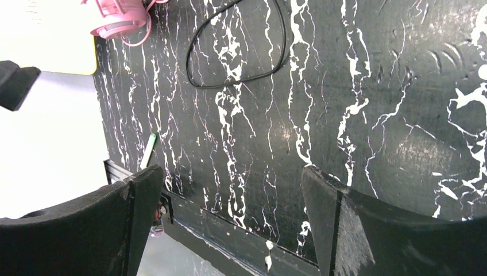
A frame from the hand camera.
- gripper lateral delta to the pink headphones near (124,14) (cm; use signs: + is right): -17.4
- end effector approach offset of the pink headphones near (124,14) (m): 0.318
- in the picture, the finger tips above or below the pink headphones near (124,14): below
